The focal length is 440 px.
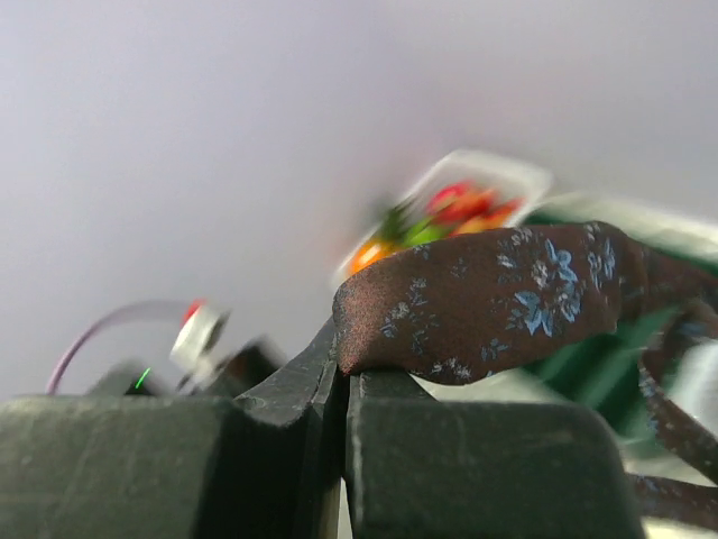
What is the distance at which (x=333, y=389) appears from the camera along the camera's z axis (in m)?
0.087

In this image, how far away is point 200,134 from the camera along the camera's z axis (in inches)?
26.61

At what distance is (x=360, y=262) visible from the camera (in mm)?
810

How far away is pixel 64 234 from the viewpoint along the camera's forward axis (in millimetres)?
633

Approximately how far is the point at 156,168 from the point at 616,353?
69.2 cm

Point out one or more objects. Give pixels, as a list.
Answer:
- tie (494, 298)

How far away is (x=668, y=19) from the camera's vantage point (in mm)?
379

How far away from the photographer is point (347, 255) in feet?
2.870

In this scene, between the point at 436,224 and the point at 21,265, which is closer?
the point at 21,265

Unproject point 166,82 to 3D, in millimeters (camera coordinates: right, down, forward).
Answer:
(-290, -267, 632)

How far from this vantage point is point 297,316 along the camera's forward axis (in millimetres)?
868

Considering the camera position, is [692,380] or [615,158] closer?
[692,380]

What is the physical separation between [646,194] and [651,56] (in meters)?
0.219

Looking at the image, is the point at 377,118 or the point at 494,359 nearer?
the point at 494,359

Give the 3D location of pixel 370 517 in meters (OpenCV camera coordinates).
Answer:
(0.000, 0.017, 0.029)

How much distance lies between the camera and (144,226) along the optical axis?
0.680 meters

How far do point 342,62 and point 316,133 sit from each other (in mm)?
125

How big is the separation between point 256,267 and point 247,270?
16 mm
